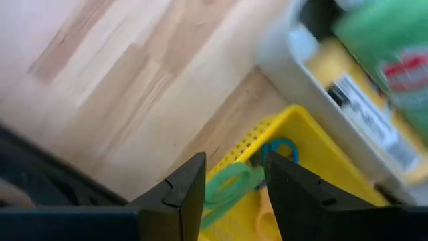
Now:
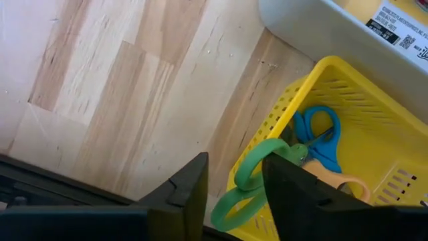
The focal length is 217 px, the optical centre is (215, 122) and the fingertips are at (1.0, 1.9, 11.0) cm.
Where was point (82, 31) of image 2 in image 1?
[96, 26]
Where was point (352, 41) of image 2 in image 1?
[315, 98]
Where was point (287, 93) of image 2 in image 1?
[260, 124]
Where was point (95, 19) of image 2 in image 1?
[110, 20]
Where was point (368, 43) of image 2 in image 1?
[324, 102]
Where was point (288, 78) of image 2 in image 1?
[264, 110]
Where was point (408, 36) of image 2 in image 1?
[357, 102]
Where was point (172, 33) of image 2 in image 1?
[178, 47]
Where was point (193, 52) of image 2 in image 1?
[191, 68]
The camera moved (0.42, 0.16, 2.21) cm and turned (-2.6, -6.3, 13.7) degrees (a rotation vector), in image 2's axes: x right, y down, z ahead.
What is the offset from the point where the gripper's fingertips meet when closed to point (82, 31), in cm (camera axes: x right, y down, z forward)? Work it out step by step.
In image 1: (96, 26)
Lens distortion: small
Without the rotation = (96, 26) rotated by (2.6, 6.3, -13.7) degrees = (104, 47)
Parallax in x = 104 - 82 = 22 px
Pixels from centre = 104 - 215 = -111 px
Depth = (focal length * move right - pixels from centre * move ahead) / parallax = (217 * 0.42 - (-111) * 2.21) / 22 = (91.14 - (-245.31)) / 22 = 336.45 / 22 = 15.3 cm
Right of the camera = (x - centre x) * depth / focal length = (82 - 215) * 15.3 / 217 = -9.4 cm
Down from the camera = (y - centre y) * depth / focal length = (31 - 122) * 15.3 / 217 = -6.4 cm
Offset = (right, down, depth) - fingertips = (-9.4, -6.4, 15.3) - (1.0, 1.9, 11.0) = (-10.4, -8.3, 4.3) cm
Between the fingers? no
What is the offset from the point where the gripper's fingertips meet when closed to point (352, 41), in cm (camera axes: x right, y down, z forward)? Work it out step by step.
In image 1: (315, 98)
Lens distortion: small
Without the rotation = (315, 98) rotated by (2.6, 6.3, -13.7) degrees = (336, 59)
Parallax in y = 59 - 41 = 18 px
Pixels from centre = 59 - 122 = -63 px
Depth = (focal length * move down - pixels from centre * move ahead) / parallax = (217 * 0.16 - (-63) * 2.21) / 18 = (34.72 - (-139.23)) / 18 = 173.95 / 18 = 9.7 cm
Right of the camera = (x - centre x) * depth / focal length = (352 - 215) * 9.7 / 217 = 6.1 cm
Down from the camera = (y - centre y) * depth / focal length = (41 - 122) * 9.7 / 217 = -3.6 cm
Offset = (right, down, depth) - fingertips = (6.1, -3.6, 9.7) - (1.0, 1.9, 11.0) = (5.1, -5.5, -1.3) cm
Between the fingers? no
